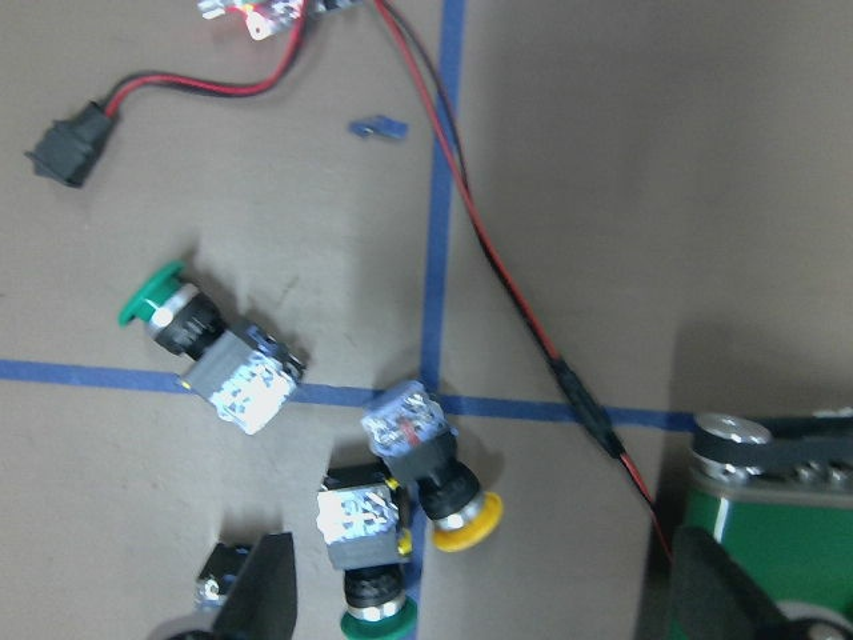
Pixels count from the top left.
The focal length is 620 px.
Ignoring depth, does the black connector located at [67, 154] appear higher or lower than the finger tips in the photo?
Higher
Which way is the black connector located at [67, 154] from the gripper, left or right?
Left
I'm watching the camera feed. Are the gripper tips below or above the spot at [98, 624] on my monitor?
Above
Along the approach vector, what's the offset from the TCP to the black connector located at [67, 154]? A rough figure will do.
~12 cm
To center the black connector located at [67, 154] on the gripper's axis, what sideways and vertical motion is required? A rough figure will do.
Left by 17 cm, up by 12 cm
